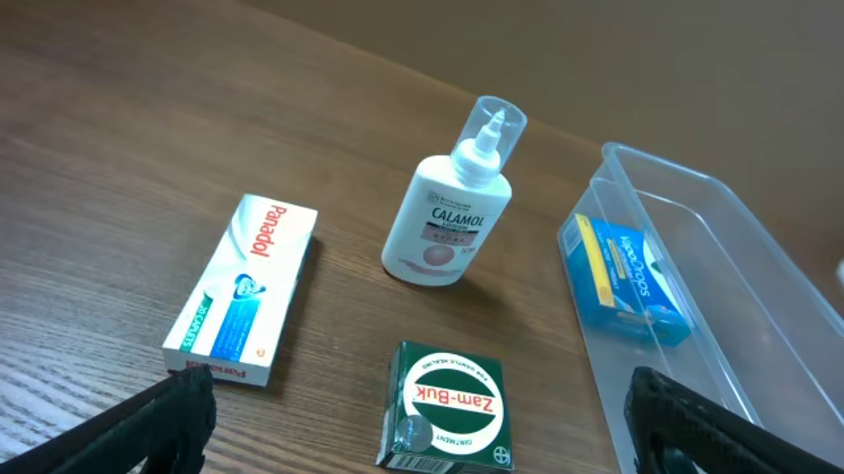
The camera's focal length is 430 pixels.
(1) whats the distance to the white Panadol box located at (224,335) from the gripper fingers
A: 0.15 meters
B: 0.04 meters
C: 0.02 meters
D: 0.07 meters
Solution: A
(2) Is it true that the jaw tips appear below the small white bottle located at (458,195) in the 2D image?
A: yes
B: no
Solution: A
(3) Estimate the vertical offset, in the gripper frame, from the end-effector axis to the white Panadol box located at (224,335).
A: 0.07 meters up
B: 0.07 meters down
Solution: B
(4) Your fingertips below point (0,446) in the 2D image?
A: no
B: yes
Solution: A
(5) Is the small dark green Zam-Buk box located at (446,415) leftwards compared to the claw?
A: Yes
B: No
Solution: B
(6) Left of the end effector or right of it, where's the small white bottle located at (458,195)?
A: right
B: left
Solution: A
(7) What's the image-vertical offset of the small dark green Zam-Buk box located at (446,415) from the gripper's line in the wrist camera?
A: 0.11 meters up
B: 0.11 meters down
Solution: B
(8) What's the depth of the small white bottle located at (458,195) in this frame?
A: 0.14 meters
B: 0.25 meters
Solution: B
